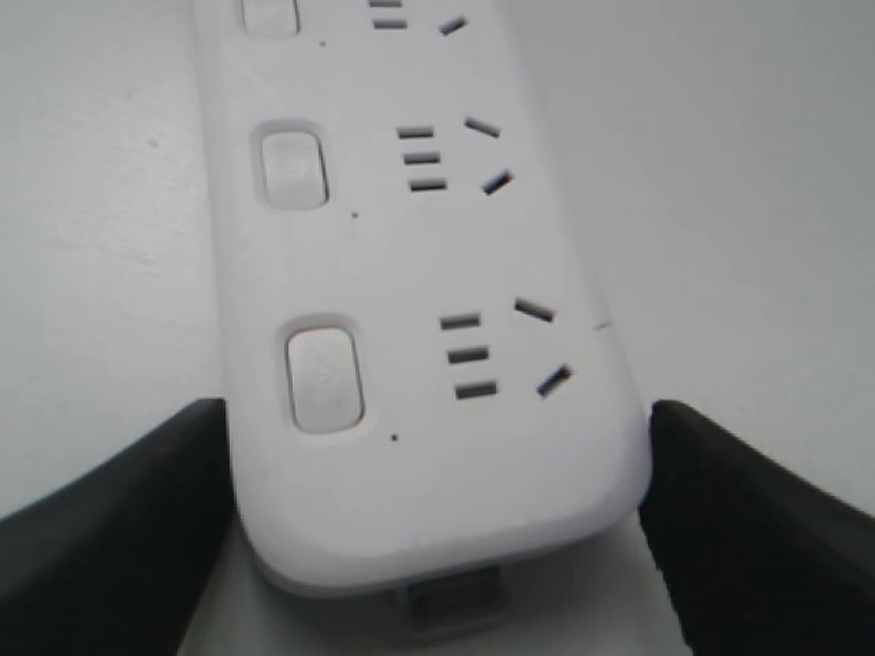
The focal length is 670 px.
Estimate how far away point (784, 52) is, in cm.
21.0
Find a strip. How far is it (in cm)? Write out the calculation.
Location: (412, 274)
Edges: (219, 301), (591, 268)
Apparent span = sqrt((591 - 219)^2 + (301 - 268)^2) = 373 px
Real span: about 6.8 cm
Distance = focal length * real span / apparent span = 670 * 6.8 / 373 = 12.2 cm
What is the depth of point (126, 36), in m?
0.173
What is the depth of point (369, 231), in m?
0.123
